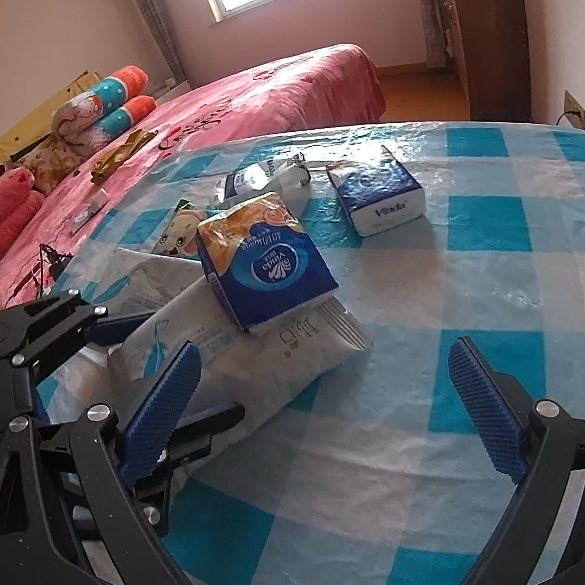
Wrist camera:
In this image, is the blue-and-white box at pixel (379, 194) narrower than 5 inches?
Yep
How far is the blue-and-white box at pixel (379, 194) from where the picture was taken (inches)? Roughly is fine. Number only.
8
